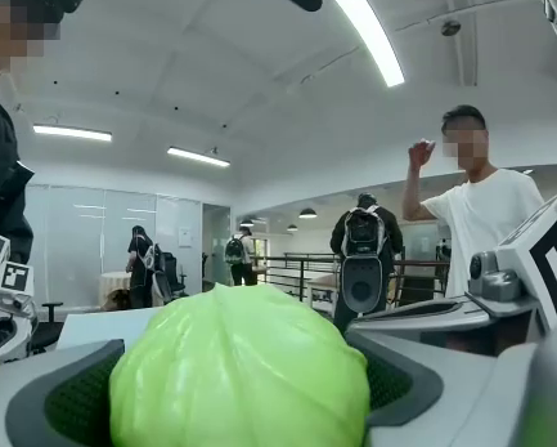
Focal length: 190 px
Pixel <376, 186> sits 9.9 feet from the camera.
Looking through the camera, pixel <292, 84> is about 8.6 feet away.
From where the picture was taken, pixel <315, 236> is about 16.0 feet away.
The distance separating pixel <315, 236> and pixel <362, 117> is roughly 9.1 feet.
The camera depth at pixel <81, 235> is 7.6 feet.
Pixel <170, 224> lies at roughly 12.2 feet from the camera.
Relative to the camera, pixel <362, 117> sits at a depth of 10.0 feet.
